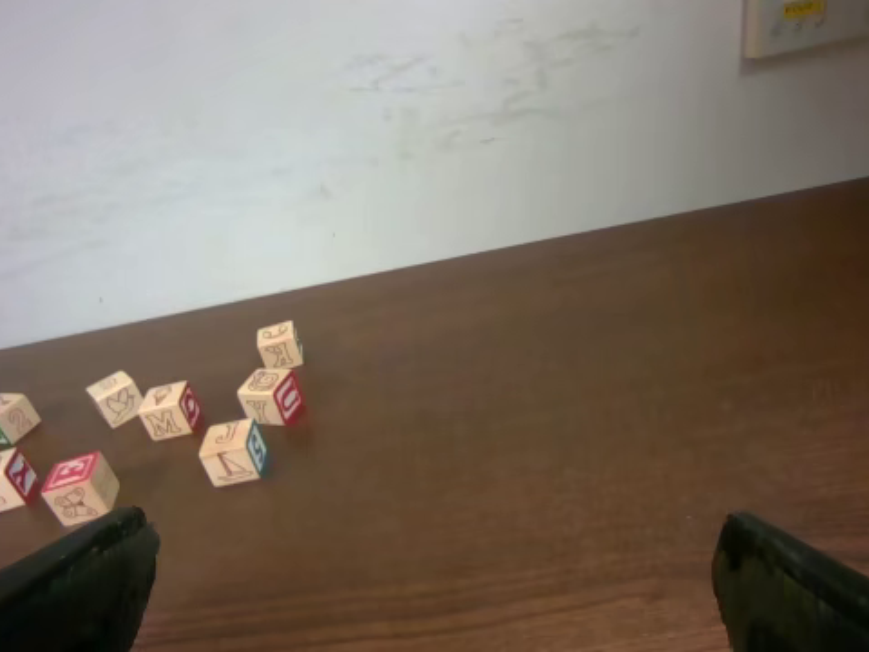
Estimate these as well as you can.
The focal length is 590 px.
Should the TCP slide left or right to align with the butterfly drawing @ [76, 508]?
Easy: left.
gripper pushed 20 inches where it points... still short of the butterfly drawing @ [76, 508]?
no
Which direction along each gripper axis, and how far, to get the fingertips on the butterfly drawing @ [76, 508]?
Shift 8.9 inches left, 7.4 inches down and 8.4 inches forward.
